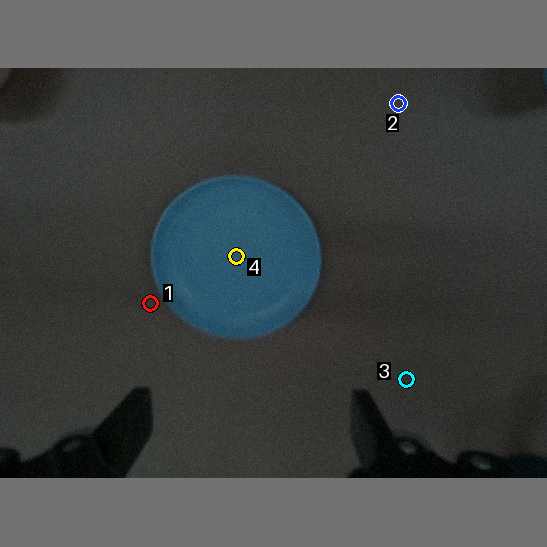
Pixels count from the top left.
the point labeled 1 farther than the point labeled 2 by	7.0 cm
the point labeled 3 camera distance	47.6 cm
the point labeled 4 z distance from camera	41.8 cm
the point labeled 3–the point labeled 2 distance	35.7 cm
